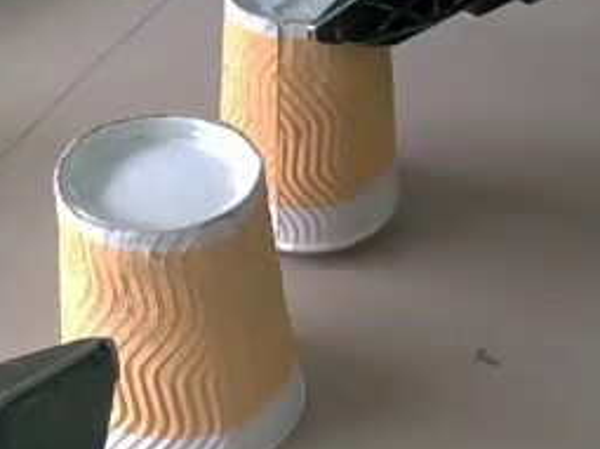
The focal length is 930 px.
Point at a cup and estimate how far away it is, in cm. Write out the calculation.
Position in the image: (170, 271)
Edge pixels: (61, 319), (281, 279)
Apparent span = sqrt((281 - 61)**2 + (319 - 279)**2) = 224 px
Physical span ~ 5.9 cm
Depth = focal length * physical span / apparent span = 930 * 5.9 / 224 = 24.5 cm
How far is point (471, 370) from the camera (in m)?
0.300
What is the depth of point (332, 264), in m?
0.336
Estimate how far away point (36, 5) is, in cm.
48.0
